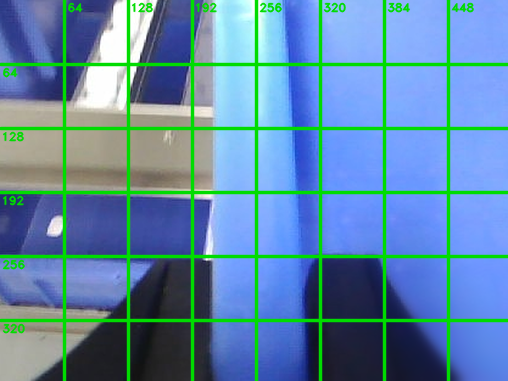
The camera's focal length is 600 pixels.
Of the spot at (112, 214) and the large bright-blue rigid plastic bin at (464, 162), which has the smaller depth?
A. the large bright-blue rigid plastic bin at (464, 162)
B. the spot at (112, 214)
A
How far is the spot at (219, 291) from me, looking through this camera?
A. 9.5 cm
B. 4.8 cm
A
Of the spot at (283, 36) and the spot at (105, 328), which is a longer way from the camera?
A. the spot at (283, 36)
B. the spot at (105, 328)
A
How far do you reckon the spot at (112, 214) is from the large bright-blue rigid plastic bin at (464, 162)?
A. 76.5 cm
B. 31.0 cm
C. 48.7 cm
A
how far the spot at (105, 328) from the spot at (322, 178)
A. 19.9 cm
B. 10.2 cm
A
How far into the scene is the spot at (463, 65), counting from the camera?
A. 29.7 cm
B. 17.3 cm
A
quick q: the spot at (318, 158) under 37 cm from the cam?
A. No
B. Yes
B
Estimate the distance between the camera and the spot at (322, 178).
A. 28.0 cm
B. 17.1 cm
A
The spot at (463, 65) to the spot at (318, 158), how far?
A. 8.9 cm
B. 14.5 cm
A
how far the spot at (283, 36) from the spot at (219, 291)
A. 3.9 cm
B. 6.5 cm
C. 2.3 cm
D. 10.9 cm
B
